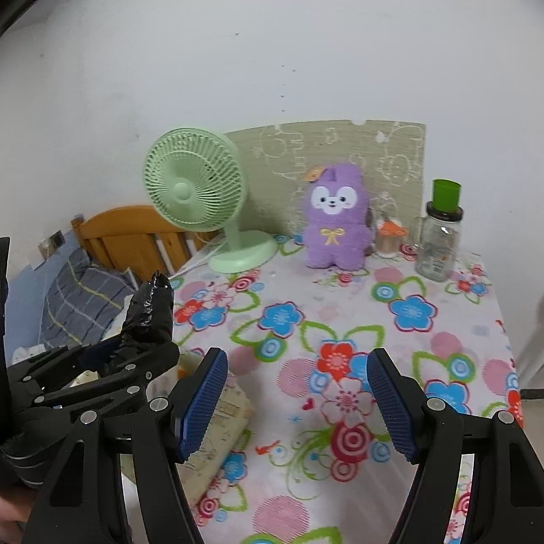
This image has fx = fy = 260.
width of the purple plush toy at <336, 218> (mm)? 125 millimeters
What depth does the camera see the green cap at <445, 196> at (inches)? 14.2 inches
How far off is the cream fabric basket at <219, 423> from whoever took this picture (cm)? 22.4 centimeters
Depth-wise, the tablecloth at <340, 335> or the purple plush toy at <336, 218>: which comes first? the tablecloth
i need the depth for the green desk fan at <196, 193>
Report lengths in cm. 40.5 centimeters
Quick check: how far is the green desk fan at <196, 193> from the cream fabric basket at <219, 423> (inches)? 14.3 inches
